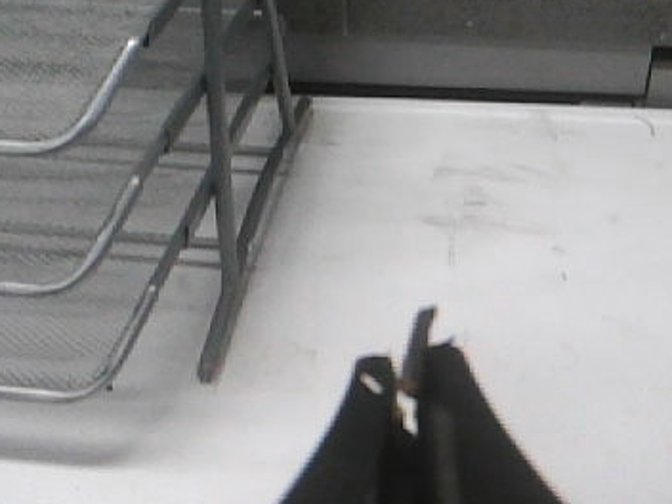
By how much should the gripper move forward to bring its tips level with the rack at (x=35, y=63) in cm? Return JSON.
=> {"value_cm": 32.7}
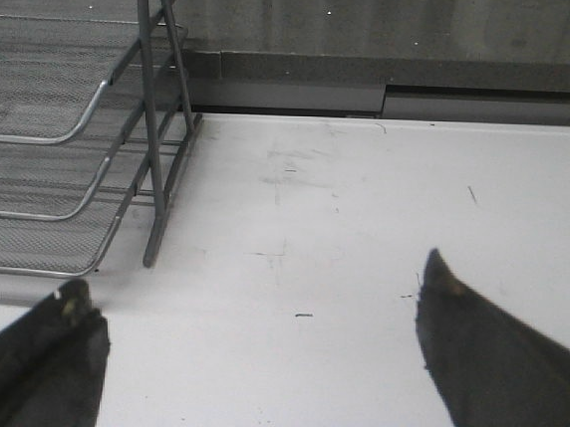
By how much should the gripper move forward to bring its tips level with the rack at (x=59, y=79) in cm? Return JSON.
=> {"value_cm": 35.1}
